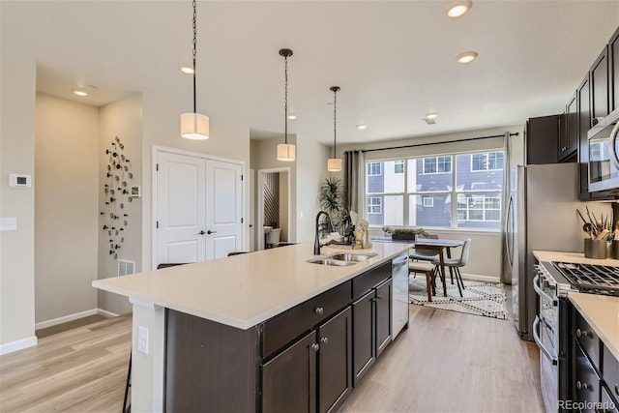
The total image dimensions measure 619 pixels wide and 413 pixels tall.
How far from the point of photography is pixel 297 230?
5883mm

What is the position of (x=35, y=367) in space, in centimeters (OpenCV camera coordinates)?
(-225, 132, 249)

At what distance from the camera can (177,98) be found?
12.9 feet

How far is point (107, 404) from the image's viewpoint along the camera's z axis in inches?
79.4

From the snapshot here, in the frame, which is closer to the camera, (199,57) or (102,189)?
(199,57)

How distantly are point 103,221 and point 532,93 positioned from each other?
5.77 meters

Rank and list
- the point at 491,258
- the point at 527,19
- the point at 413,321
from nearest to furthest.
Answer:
the point at 527,19 < the point at 413,321 < the point at 491,258

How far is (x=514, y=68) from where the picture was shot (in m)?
3.04

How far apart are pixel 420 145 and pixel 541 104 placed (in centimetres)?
215

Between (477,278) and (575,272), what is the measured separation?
3.93 metres

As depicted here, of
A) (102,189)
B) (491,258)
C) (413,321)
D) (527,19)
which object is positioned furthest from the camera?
(491,258)

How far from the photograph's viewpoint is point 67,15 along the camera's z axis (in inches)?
88.0

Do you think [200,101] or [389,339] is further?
[200,101]

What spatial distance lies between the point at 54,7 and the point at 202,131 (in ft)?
4.48

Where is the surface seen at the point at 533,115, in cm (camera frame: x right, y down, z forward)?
(341, -138, 463)

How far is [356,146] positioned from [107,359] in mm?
5655

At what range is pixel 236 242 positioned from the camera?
5.07m

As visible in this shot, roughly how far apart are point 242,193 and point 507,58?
3960 mm

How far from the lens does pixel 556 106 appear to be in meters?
4.25

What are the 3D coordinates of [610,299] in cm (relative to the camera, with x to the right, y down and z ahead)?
(144, 44, 145)

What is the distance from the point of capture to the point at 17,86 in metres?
2.83

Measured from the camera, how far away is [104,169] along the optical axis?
13.6 feet

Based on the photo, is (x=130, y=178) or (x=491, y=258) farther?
(x=491, y=258)
